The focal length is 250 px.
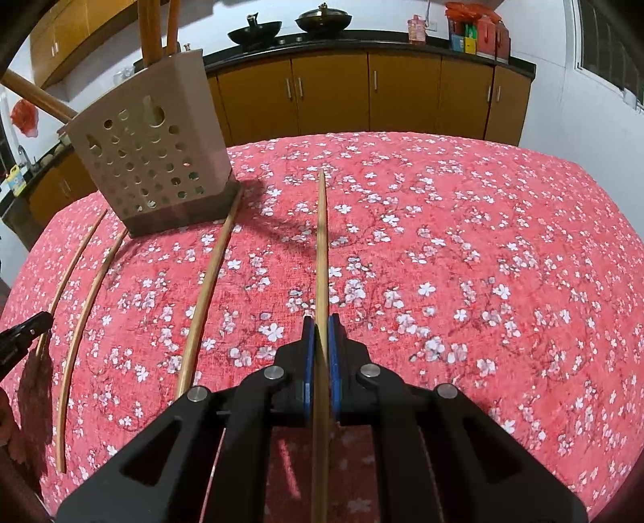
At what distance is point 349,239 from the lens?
174mm

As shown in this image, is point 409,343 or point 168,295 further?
point 168,295

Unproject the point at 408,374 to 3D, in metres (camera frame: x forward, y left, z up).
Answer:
(0.110, -0.044, -0.057)

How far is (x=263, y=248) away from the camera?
0.575 feet

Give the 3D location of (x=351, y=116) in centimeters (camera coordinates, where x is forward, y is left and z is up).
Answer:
(116.0, -16.3, 77.6)

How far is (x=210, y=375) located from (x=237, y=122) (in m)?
1.349

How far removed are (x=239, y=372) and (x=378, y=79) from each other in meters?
1.370

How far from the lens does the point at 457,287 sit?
13.9cm

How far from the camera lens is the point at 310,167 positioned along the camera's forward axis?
24.6cm

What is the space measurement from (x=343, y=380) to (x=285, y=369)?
0.019 metres

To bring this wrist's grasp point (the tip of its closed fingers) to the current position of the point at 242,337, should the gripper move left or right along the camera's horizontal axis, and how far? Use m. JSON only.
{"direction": "left", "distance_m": 0.046}

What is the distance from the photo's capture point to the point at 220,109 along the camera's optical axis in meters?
1.051

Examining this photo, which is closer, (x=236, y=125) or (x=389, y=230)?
(x=389, y=230)

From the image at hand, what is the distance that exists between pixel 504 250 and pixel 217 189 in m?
0.234

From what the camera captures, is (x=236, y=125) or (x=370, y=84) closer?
(x=370, y=84)

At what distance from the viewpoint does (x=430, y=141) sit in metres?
0.283

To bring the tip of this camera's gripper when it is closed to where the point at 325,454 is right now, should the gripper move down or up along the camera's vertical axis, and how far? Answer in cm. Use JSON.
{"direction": "down", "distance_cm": 5.1}

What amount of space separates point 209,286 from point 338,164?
0.176m

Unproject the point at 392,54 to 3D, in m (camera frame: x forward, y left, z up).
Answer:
(0.884, -0.357, 1.041)

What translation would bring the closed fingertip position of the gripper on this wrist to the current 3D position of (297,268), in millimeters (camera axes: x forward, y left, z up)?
(32, 17, 32)

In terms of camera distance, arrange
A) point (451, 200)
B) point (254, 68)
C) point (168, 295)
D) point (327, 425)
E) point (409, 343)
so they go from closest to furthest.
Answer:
point (327, 425)
point (409, 343)
point (168, 295)
point (451, 200)
point (254, 68)

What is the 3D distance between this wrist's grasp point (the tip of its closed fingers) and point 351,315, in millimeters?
18

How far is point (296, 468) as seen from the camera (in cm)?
8.4

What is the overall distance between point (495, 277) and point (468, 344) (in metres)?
0.057

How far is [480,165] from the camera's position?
9.43 inches

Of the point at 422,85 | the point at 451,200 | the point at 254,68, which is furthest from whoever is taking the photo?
the point at 422,85

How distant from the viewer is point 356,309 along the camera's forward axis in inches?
5.42
